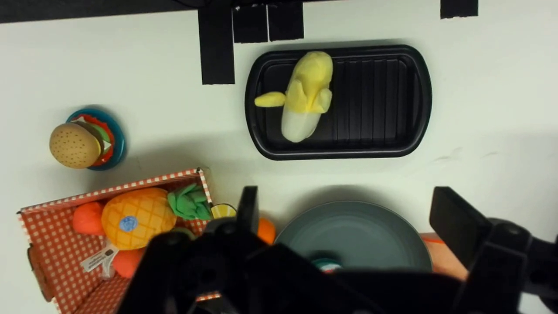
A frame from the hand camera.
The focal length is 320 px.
depth at the spot at [195, 193]	44.1 centimeters
the spot at [517, 75] observed depth	44.7 centimeters
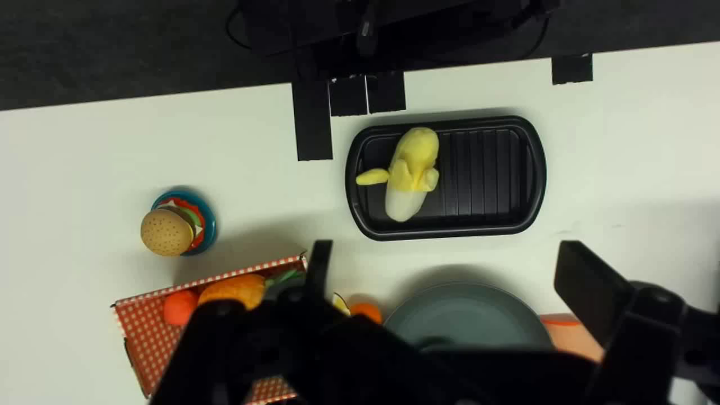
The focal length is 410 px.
depth at the spot at [124, 207]	61.6 centimeters
the spot at [259, 113] observed depth	57.2 centimeters
